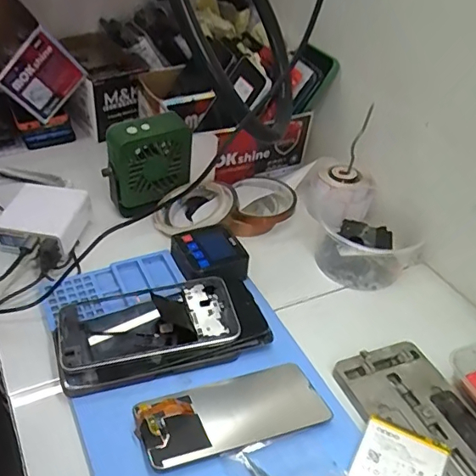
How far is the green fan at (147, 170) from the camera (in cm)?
60.3
